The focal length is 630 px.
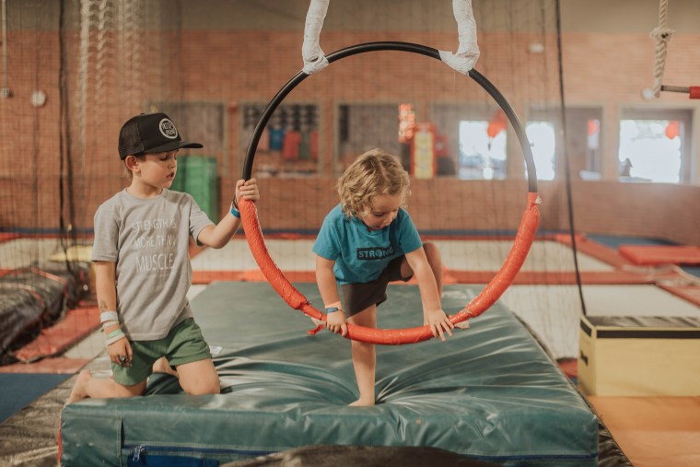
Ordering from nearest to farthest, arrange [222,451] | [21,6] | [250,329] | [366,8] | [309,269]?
[222,451] < [250,329] < [309,269] < [21,6] < [366,8]

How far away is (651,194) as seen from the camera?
7.92 metres

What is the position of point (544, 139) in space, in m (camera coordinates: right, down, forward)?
(2.99, -1.44, 9.70)

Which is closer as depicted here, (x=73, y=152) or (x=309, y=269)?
(x=309, y=269)

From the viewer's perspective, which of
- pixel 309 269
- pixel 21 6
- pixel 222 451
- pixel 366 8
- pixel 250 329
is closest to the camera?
pixel 222 451

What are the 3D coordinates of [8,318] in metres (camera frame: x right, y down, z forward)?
(-1.79, 0.44, 3.31)

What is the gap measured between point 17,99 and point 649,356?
8912 millimetres

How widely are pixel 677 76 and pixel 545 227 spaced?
298 centimetres

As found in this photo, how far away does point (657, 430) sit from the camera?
222 cm

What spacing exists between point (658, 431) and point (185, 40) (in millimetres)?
8154

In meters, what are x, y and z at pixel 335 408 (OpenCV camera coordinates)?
(-0.04, 0.49, 1.75)

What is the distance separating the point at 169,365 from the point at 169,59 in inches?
282

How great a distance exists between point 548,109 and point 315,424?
8142 millimetres

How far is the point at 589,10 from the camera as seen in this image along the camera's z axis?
861 centimetres

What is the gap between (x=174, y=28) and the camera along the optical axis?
829 cm

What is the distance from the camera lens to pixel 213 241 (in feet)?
6.13

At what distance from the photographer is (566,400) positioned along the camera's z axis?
179 centimetres

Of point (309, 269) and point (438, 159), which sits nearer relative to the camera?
point (309, 269)

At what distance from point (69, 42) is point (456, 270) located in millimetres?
5898

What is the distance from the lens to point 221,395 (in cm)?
183

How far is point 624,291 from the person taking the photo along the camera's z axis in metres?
4.81

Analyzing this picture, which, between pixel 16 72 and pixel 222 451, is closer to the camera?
pixel 222 451

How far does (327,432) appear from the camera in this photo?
1.69 metres
